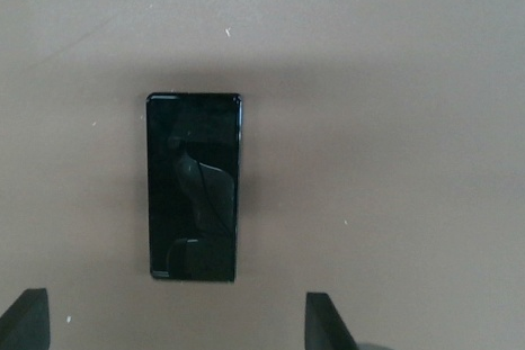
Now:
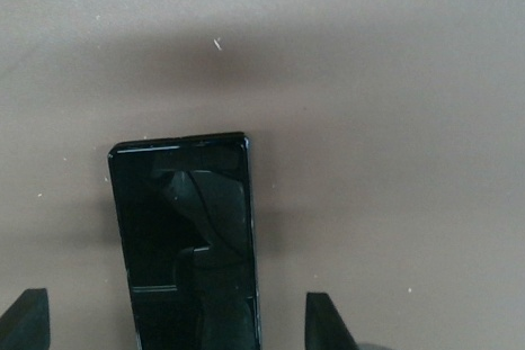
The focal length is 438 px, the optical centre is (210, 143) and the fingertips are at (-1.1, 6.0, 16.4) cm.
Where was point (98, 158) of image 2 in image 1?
[138, 102]
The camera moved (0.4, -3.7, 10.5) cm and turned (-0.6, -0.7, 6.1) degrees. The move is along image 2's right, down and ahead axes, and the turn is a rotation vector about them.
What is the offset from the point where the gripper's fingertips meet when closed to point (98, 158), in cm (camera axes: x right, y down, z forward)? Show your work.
In image 1: (138, 102)
Lens distortion: small
Without the rotation = (138, 102) rotated by (0.6, 0.7, -6.1) degrees = (139, 105)
Parallax in y = 105 - 158 = -53 px
Pixels from centre = 105 - 143 = -38 px
Depth = (focal length × move down - pixels from centre × move ahead) / parallax = (438 × (-3.7) - (-38) × 10.5) / (-53) = (-1620.6 - (-399)) / (-53) = -1221.6 / (-53) = 23.0 cm
Right of the camera = (x - centre x) × depth / focal length = (98 - 210) × 23.0 / 438 = -5.9 cm
Down from the camera = (y - centre y) × depth / focal length = (158 - 143) × 23.0 / 438 = 0.8 cm
From the fingertips = (right, down, depth) - fingertips = (-5.9, 0.8, 23.0) - (-1.1, 6.0, 16.4) = (-4.8, -5.2, 6.6) cm
Between the fingers? no
